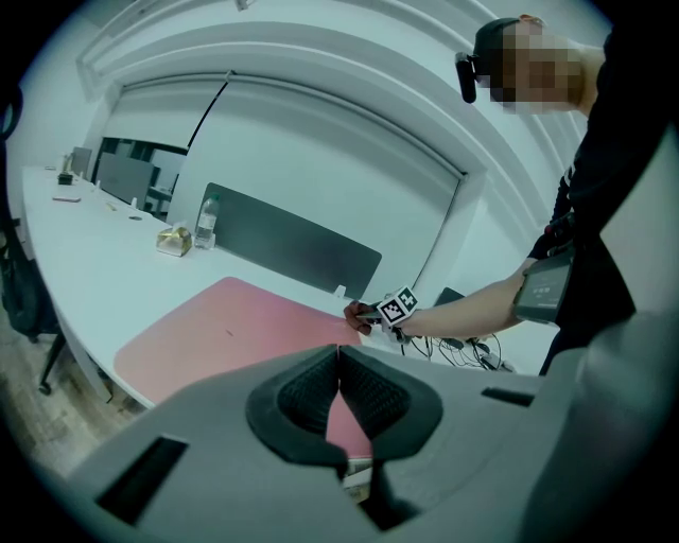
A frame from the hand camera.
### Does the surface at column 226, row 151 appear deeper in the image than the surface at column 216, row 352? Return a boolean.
true

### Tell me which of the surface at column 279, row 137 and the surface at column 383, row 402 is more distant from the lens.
surface at column 279, row 137

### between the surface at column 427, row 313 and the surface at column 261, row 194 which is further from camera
surface at column 261, row 194

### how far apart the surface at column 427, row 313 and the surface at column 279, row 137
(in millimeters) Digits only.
1094

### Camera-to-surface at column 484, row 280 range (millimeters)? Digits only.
899

